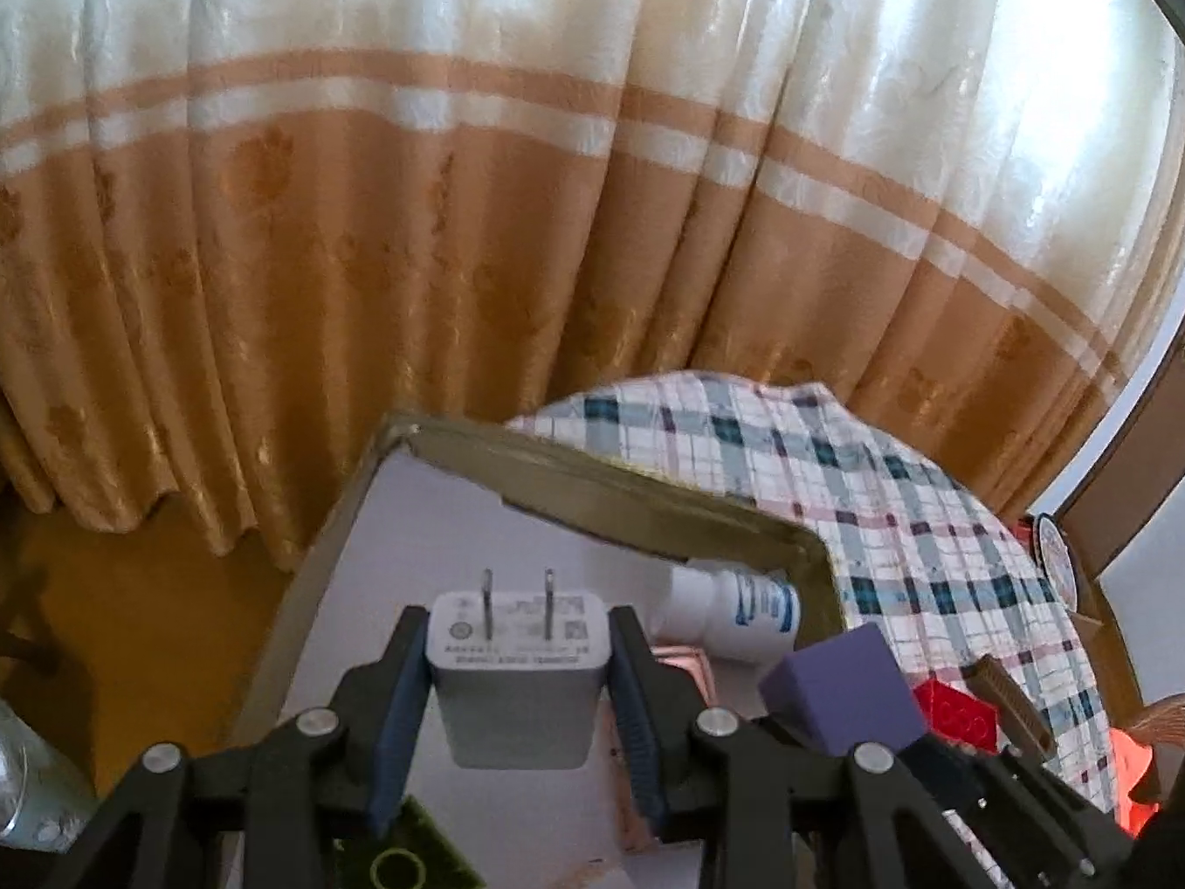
Query: How wide is the white charger at 520,664, for grasping purposes, in cm?
Result: Looks like 3.4 cm.
Query: how far is the white charger at 520,664 from the white bottle at 733,613 in real life
Report lengths in cm.
Result: approx 12.0 cm
